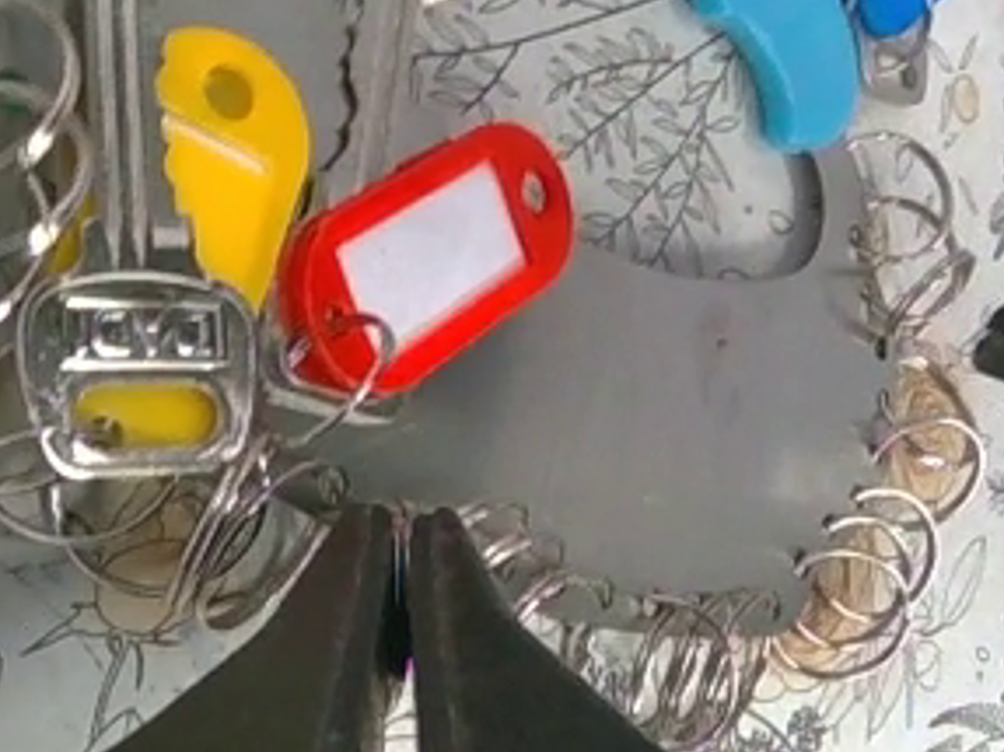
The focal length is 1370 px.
If a sideways scanning beam hits the red tag at <463, 236> after the yellow tag at <236, 138>, is it travelling toward the left or right?
A) right
B) left
A
If I pad the canvas so the yellow tag at <236, 138> ends up centred, which side needs the extra padding, left or right?
A) left
B) right
A
